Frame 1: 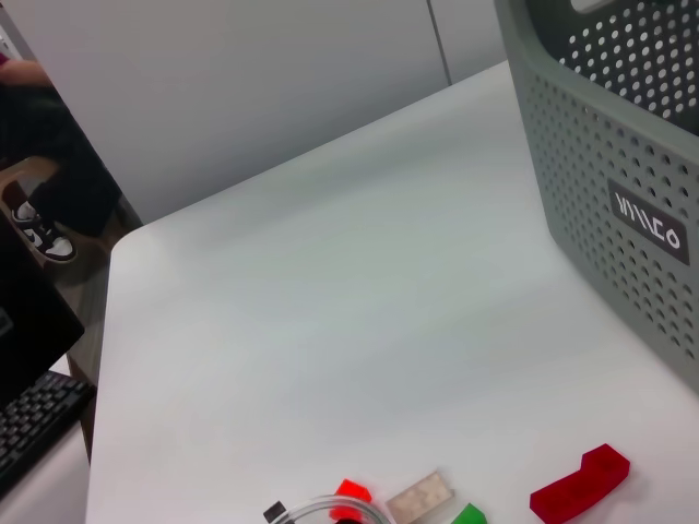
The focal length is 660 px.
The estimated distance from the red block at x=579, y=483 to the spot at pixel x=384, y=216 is 0.296 meters.
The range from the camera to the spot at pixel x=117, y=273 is 0.645 meters.
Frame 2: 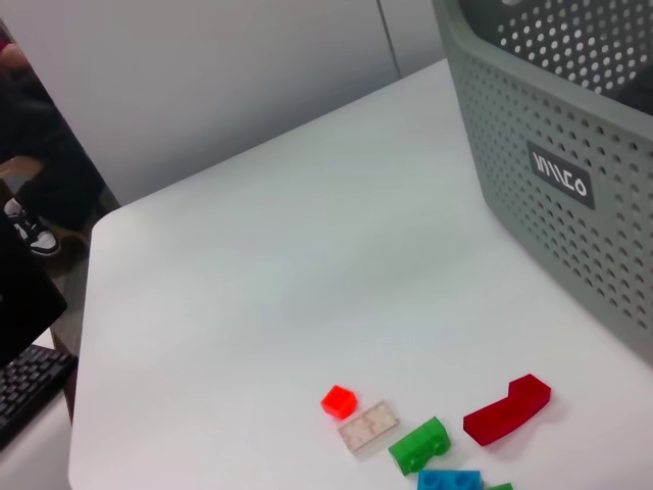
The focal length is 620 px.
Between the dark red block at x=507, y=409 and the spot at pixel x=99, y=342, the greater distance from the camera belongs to the spot at pixel x=99, y=342.
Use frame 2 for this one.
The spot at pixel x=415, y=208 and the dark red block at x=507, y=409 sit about 0.222 meters from each other.
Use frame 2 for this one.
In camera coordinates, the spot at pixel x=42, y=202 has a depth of 2.138 meters.
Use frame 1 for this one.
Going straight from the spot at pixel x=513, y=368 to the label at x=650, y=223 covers 0.129 meters.
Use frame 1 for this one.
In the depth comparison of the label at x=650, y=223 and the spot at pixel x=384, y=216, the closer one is the label at x=650, y=223.
